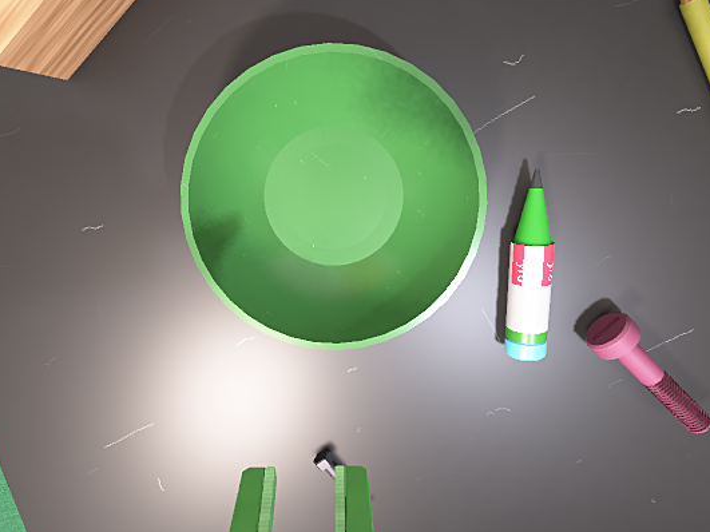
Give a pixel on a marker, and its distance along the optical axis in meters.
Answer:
(530, 280), 0.236 meters

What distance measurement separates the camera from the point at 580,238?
0.823ft

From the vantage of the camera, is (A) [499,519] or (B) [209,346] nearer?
(B) [209,346]

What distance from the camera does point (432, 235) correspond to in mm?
230

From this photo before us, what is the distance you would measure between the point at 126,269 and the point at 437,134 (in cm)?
15.9

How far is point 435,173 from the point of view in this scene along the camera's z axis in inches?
8.85

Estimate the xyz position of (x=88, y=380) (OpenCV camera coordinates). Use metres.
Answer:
(-0.138, 0.059, 0.259)

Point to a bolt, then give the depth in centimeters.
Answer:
(623,345), 24.0 centimeters

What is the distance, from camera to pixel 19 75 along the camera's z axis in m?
0.223

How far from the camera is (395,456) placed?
276 mm

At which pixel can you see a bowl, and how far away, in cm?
[333,197], 23.8 cm

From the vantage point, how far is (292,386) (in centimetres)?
26.4

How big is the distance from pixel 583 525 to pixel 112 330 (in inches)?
10.82

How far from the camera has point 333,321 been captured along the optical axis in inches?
9.02

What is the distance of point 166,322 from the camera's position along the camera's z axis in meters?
0.253

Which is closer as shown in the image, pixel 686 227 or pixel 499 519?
pixel 686 227

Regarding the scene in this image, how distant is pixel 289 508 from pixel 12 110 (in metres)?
0.243

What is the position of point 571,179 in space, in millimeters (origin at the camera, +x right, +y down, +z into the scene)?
(100, -40, 244)

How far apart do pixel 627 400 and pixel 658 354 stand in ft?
0.092
